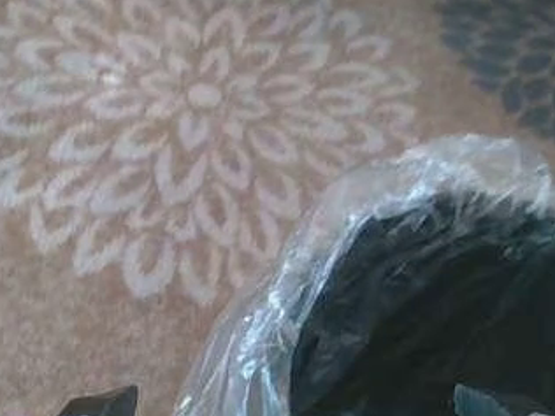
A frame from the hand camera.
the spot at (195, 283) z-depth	21.7 in.
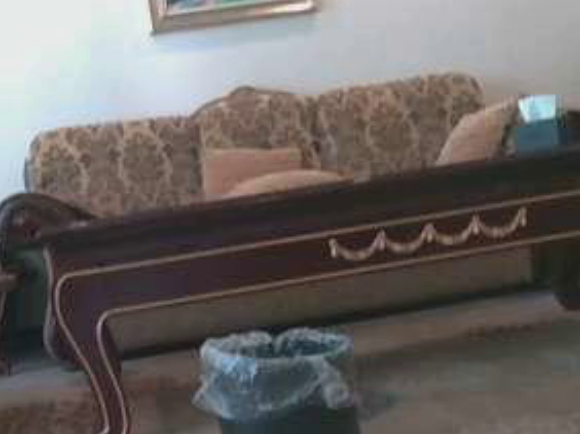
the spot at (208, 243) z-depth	68.3 in.
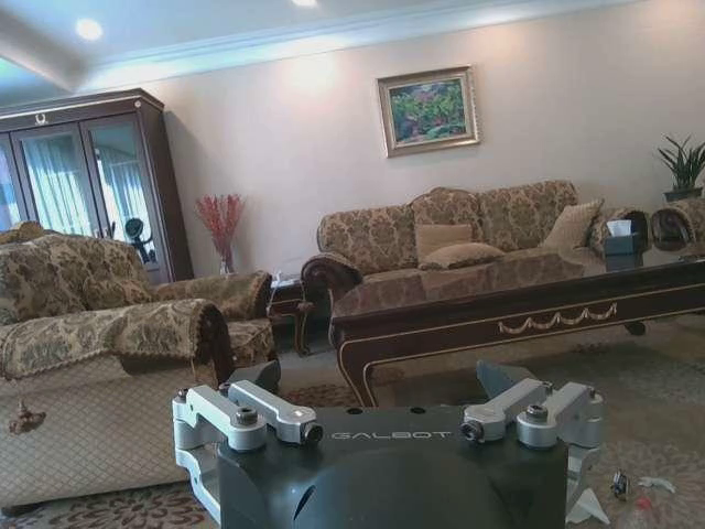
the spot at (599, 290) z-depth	63.3 in.
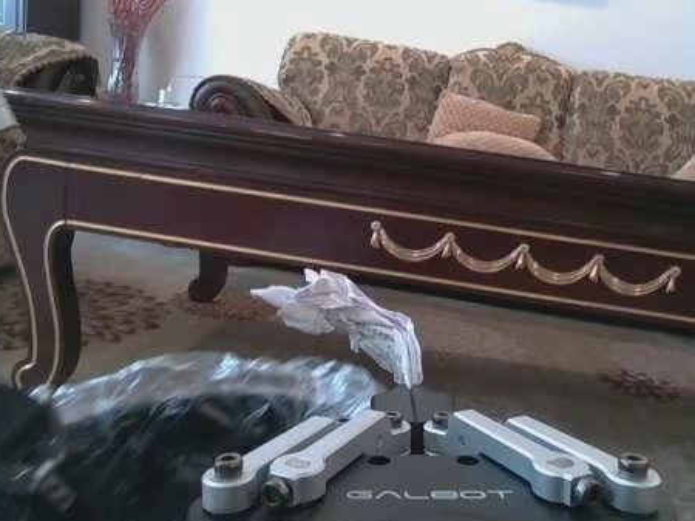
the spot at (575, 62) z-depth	108.8 in.
